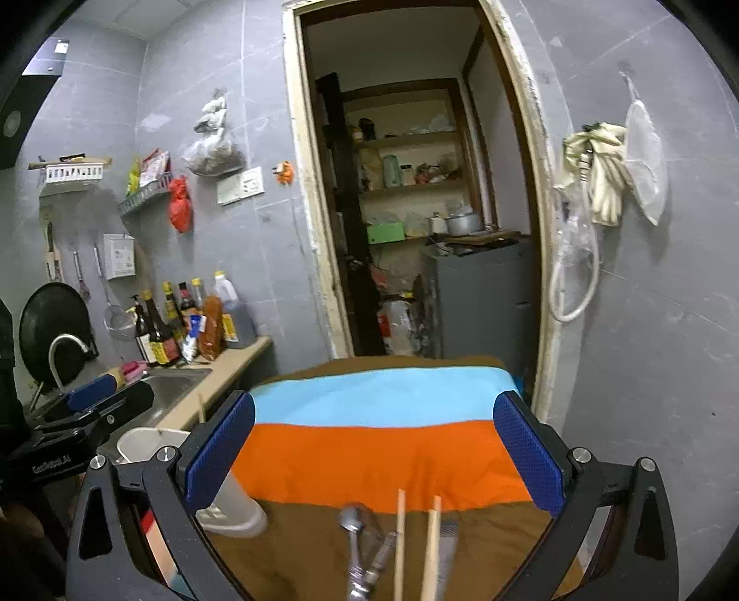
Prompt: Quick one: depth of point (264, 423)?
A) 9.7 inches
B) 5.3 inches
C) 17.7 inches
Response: C)

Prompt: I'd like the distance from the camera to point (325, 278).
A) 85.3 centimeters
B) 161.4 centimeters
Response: A)

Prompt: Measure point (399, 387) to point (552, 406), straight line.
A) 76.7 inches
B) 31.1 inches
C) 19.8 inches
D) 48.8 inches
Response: B)

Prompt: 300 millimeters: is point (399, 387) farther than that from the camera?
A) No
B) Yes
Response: B)

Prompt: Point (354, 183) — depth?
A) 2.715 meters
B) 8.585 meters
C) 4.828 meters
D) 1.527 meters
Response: D)

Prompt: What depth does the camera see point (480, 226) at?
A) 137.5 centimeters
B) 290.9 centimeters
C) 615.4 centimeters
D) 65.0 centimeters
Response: A)

